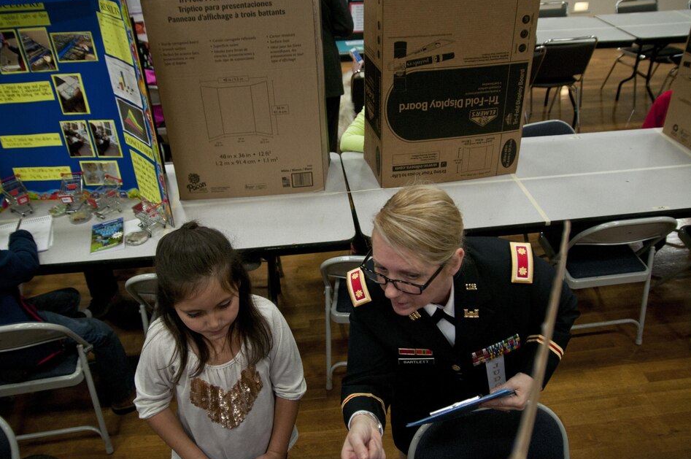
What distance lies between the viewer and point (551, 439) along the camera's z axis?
1.26 m

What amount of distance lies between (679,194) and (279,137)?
1.72 metres

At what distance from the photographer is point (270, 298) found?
239 cm

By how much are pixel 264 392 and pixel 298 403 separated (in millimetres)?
114

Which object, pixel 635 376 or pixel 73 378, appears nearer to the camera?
pixel 73 378

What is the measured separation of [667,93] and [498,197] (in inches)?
55.9

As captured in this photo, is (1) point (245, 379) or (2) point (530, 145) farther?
(2) point (530, 145)

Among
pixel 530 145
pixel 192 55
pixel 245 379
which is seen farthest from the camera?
pixel 530 145

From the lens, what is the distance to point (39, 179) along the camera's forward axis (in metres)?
2.27

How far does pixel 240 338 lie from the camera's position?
1.29 meters

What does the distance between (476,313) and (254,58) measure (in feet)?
4.21

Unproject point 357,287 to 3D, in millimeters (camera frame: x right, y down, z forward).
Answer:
(29, 135, 1188)

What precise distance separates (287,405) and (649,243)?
175 centimetres

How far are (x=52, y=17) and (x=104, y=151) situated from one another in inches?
22.2

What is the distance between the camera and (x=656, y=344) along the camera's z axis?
8.10ft

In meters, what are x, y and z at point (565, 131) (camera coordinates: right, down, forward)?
(1.23, -0.55, 2.84)

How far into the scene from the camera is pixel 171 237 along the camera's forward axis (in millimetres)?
1212

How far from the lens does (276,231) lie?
2.05 metres

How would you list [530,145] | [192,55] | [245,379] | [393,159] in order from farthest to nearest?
[530,145] > [393,159] > [192,55] > [245,379]

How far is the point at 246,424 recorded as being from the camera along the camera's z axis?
4.45ft

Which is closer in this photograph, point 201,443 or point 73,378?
point 201,443

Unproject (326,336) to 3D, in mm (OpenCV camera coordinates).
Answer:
(-87, 489, 2313)

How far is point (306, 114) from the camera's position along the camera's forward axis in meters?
2.05
